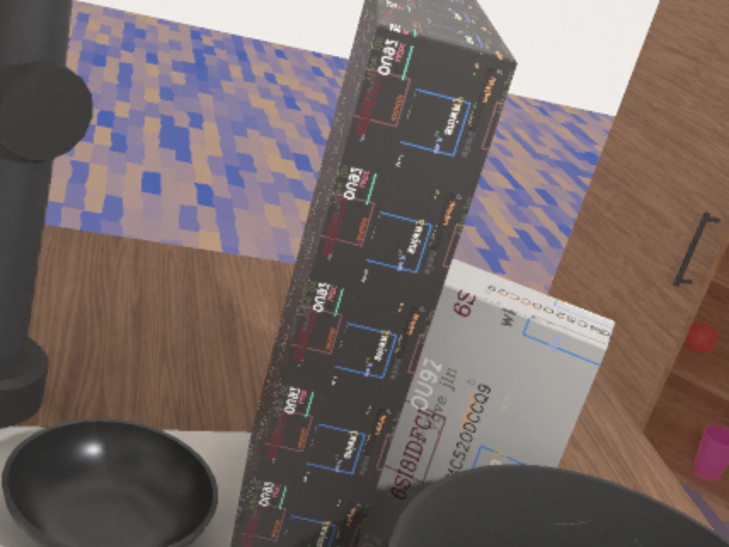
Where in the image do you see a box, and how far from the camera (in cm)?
[363,295], 41.7 cm

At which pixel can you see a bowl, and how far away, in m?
(109, 493), 0.552 m

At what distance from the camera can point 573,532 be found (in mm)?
502

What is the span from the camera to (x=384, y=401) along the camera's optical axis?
439 mm

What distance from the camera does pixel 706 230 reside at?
5.768 ft

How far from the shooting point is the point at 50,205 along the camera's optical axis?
8.264ft

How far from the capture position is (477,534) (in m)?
0.491

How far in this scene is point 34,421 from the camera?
0.598m

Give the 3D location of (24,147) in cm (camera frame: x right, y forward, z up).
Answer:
(-17.7, 50.5, 6.6)

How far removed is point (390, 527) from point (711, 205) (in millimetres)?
1366

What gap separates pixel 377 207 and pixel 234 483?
0.263 meters

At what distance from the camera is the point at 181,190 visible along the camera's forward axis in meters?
2.843

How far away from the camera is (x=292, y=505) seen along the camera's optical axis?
0.463 metres

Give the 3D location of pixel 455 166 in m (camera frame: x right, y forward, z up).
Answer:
(0.036, 0.393, 0.043)
